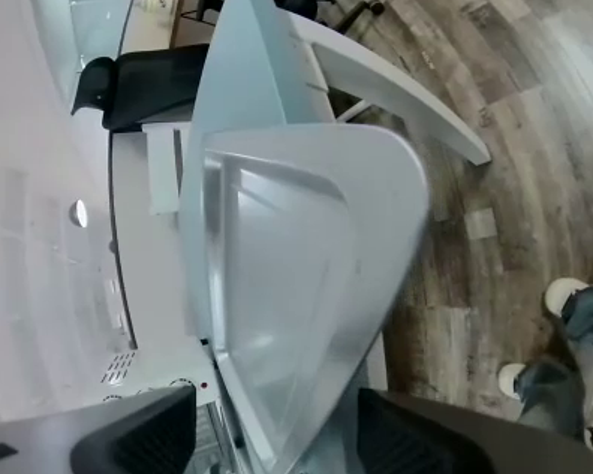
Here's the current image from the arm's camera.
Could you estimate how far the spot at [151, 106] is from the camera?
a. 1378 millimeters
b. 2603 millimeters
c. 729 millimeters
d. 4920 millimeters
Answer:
c
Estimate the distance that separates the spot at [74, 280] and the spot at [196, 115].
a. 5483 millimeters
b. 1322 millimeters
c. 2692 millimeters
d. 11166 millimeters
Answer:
a
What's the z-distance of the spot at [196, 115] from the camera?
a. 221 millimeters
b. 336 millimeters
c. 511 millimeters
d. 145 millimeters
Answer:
b
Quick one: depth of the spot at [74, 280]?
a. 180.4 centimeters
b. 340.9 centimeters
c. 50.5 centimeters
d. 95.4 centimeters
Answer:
b
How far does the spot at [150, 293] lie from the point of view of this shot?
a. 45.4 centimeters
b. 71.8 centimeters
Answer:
b
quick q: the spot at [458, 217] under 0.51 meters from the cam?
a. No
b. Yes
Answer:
a
